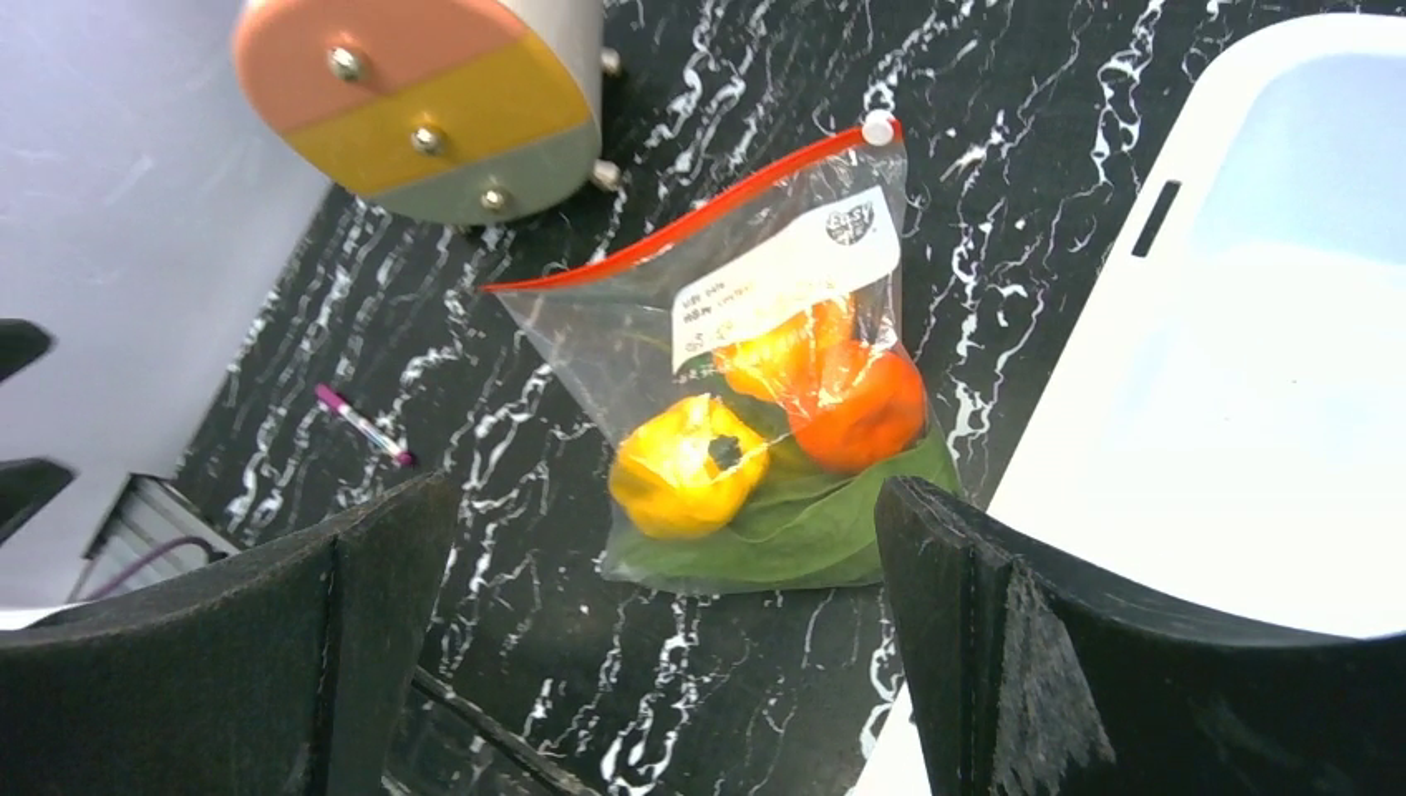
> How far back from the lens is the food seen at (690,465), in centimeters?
38.1 cm
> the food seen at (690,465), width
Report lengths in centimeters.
8.7 cm
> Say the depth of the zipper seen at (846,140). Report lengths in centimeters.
37.7 cm
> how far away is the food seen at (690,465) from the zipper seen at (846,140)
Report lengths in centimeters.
19.0 cm
